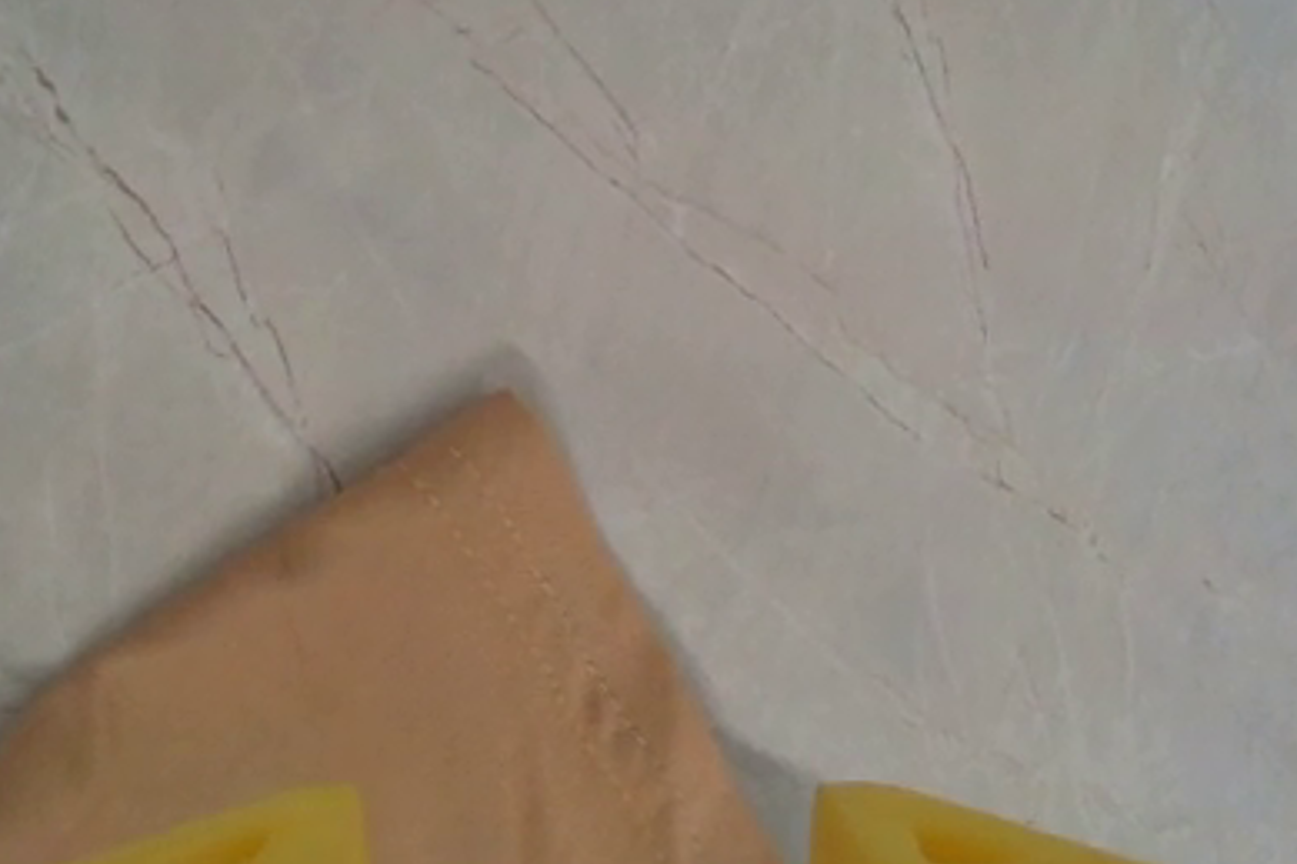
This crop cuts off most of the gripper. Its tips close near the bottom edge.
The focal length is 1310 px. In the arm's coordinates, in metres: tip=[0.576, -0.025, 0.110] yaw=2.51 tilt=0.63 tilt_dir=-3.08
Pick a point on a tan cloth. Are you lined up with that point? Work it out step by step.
Tan cloth: at (438, 645)
Spot straight below the gripper: (266, 603)
Offset right in the picture ~ 0.023 m
Offset up in the picture ~ -0.009 m
Picture right, in the arm's axes = (cos(yaw), sin(yaw)) = (cos(2.51), sin(2.51)) = (-0.807, 0.590)
Picture up, in the arm's axes = (-sin(yaw), cos(yaw)) = (-0.590, -0.807)
Move = offset right * picture right + offset up * picture up = 0.023 * (-0.807, 0.590) + (-0.009) * (-0.590, -0.807) = (-0.013, 0.021) m
Goal = tip + move = (0.576, -0.025) + (-0.013, 0.021) = (0.563, -0.004) m
Length of the move = sqrt((-0.013)**2 + 0.021**2) = 0.025 m
Lined up (within 0.02 m)? 0.025 >= 0.02, so no
